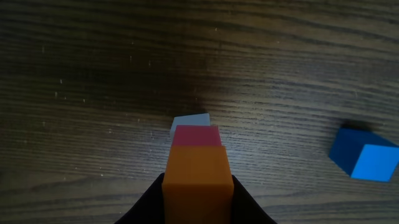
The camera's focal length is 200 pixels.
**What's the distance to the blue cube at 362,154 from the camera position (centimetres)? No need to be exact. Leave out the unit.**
13

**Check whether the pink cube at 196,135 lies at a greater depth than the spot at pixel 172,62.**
no

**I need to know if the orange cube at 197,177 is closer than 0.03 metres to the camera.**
no

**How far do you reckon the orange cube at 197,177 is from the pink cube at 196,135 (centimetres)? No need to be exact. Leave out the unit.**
3

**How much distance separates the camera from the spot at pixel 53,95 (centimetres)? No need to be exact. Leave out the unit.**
15

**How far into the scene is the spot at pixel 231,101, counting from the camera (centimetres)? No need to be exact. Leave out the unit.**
15

